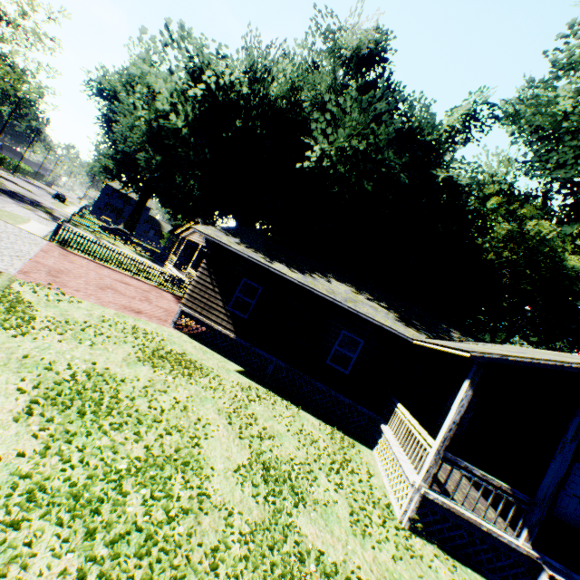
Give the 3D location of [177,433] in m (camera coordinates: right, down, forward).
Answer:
(-2.39, 3.04, 6.13)

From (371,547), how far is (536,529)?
4215mm

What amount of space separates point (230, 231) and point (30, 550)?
12933 mm

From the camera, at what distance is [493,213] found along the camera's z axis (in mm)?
21500

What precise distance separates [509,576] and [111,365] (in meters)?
10.8

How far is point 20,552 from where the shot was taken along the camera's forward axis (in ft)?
9.71

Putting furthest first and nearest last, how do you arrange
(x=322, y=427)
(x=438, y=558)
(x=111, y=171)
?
1. (x=111, y=171)
2. (x=322, y=427)
3. (x=438, y=558)

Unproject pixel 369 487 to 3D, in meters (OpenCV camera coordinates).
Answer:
(2.22, 5.53, 8.13)

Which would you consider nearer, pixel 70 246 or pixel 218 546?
pixel 218 546

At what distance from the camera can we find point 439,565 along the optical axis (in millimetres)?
6332

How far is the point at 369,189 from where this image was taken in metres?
13.8

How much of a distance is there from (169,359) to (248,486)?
17.3 feet

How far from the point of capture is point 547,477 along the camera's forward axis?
6863 mm

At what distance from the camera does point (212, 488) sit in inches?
203

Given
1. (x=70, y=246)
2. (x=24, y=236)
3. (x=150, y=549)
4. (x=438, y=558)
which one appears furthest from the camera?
(x=70, y=246)

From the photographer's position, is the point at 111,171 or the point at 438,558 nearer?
the point at 438,558

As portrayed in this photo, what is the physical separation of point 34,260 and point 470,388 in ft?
55.6

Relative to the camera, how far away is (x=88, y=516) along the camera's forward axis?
12.0 feet

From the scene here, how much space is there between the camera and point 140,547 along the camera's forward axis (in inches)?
141

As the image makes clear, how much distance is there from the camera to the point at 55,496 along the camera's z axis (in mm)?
3660

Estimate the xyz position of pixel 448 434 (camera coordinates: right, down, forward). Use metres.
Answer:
(3.87, 3.54, 7.11)

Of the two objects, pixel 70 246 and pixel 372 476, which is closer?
pixel 372 476

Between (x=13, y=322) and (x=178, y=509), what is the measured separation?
242 inches
